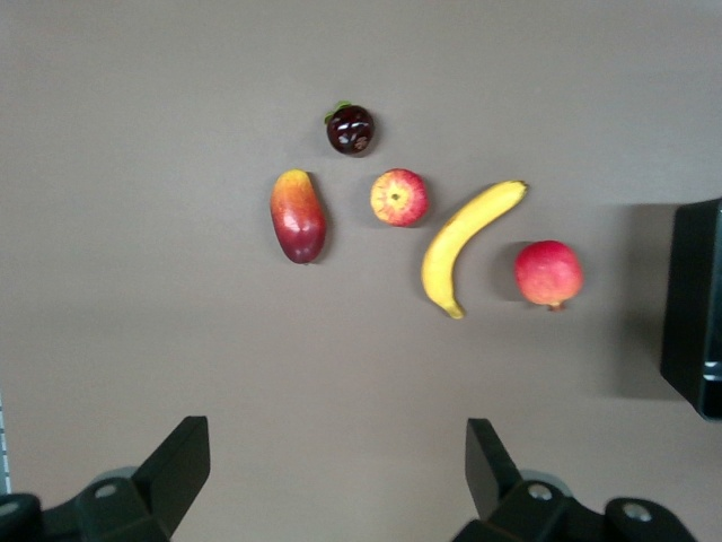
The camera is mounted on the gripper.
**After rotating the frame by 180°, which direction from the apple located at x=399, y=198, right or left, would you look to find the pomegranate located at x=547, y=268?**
left

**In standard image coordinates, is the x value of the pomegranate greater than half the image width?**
yes

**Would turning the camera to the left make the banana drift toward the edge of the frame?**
yes

